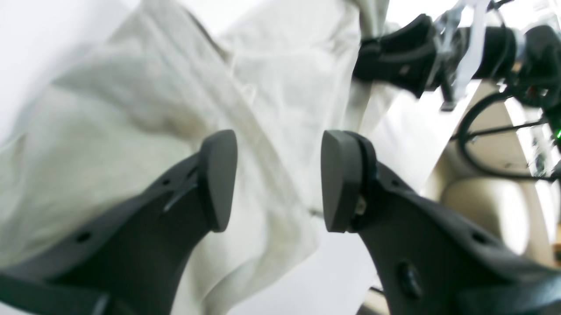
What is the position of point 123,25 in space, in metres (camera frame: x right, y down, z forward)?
(-0.109, -0.091, 0.159)

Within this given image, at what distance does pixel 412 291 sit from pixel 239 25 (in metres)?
0.214

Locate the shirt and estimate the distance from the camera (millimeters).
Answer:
(132, 114), 151 millimeters

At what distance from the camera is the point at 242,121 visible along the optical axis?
191 mm

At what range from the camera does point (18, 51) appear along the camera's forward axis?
5.28 inches

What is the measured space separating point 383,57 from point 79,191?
26.6 cm

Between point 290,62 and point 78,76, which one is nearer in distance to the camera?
point 78,76

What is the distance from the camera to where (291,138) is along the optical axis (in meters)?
0.211

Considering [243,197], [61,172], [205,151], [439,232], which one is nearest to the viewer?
[439,232]

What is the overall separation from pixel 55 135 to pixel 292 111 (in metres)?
0.163

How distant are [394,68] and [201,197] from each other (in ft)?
0.722

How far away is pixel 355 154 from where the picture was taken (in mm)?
88

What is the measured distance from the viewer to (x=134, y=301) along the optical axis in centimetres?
6.0

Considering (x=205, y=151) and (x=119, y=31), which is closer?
(x=205, y=151)

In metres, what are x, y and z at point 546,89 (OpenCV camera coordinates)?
(0.253, -0.068, 0.225)

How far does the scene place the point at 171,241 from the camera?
74 mm

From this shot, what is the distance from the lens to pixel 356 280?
242 millimetres

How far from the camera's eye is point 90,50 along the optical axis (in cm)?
15.1
